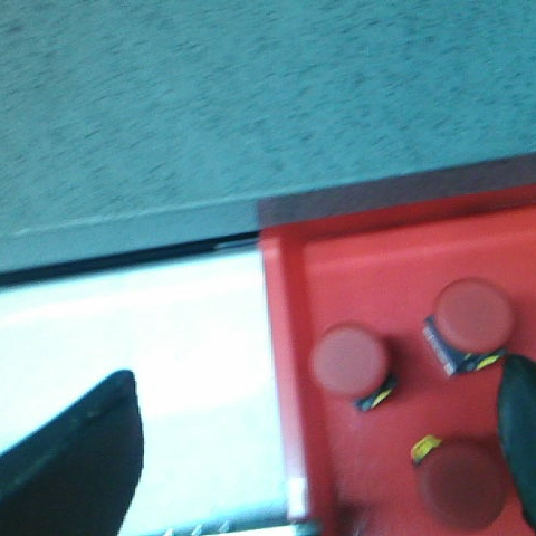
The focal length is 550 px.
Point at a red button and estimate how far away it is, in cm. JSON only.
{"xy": [351, 357], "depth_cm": 26.4}
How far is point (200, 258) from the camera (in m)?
0.378
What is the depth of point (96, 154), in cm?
30.3
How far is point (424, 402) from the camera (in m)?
0.324
